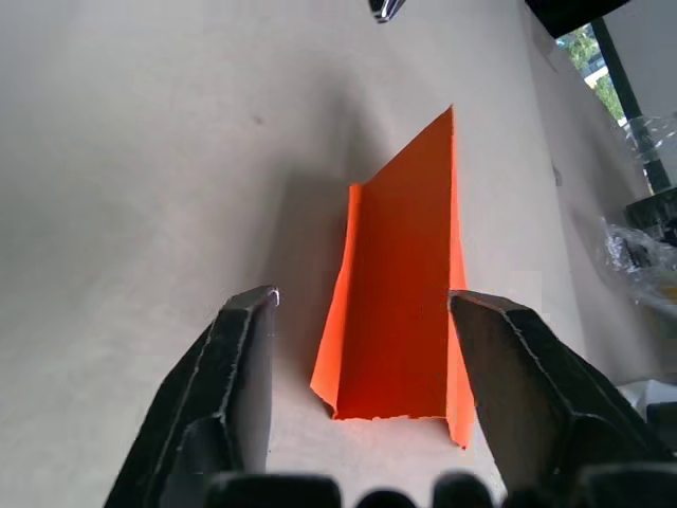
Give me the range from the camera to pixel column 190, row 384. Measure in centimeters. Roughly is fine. 6 cm
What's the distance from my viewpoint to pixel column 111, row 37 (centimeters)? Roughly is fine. 14 cm
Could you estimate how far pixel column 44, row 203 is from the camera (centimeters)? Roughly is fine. 11 cm
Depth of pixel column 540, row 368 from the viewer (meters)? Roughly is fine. 0.07 m
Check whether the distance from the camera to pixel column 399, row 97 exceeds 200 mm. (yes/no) yes
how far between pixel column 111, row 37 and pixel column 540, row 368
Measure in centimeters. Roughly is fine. 16 cm
